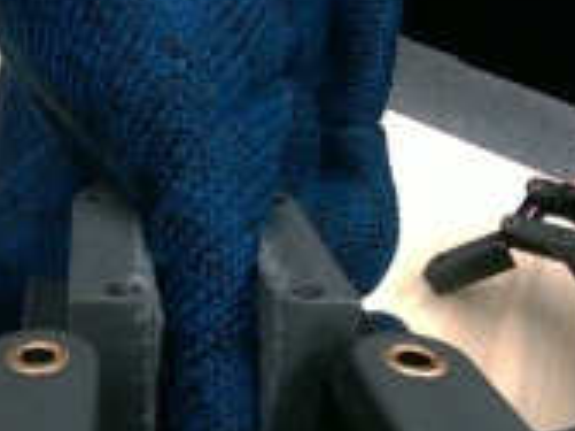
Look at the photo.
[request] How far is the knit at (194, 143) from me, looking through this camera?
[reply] About 0.090 metres
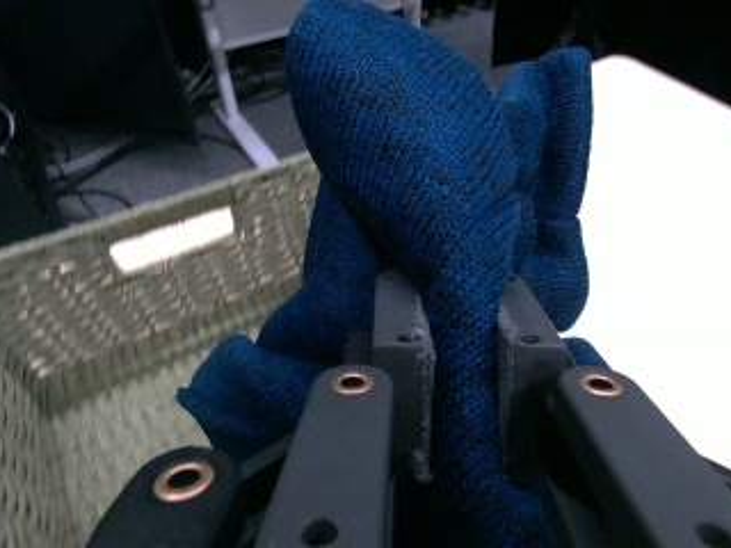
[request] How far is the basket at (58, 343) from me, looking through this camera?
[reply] About 0.353 metres
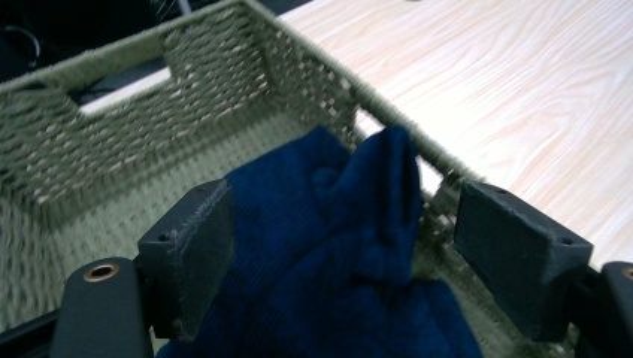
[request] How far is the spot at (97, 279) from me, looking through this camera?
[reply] About 0.061 metres
